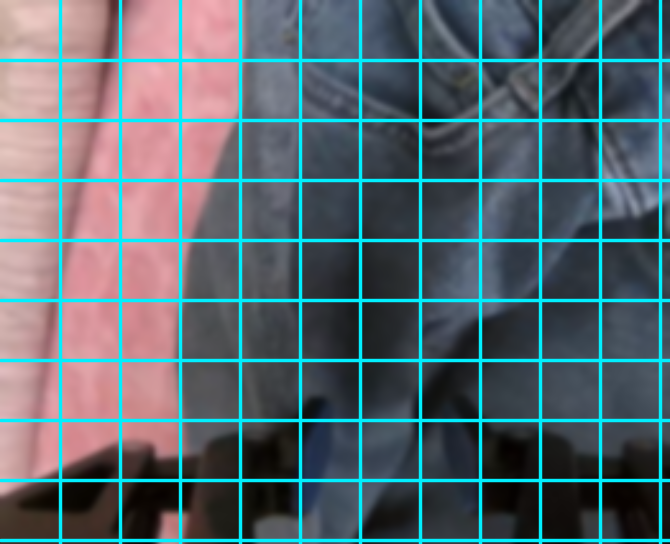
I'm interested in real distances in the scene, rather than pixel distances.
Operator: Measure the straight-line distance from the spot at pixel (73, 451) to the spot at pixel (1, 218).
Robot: The distance is about 28 centimetres.
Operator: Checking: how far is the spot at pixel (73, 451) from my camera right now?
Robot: It's 56 centimetres away.
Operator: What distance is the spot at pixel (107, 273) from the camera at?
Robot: Approximately 50 centimetres.
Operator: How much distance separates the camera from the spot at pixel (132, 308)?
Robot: 45 centimetres or so.
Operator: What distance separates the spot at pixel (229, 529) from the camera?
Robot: The spot at pixel (229, 529) sits about 7 centimetres away.
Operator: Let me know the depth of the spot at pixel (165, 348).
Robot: Looks like 41 centimetres.
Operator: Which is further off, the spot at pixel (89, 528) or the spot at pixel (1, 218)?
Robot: It's the spot at pixel (1, 218).
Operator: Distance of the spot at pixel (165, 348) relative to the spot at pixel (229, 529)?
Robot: Close to 36 centimetres.
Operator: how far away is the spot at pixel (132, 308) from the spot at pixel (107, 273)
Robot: Straight line: 7 centimetres.
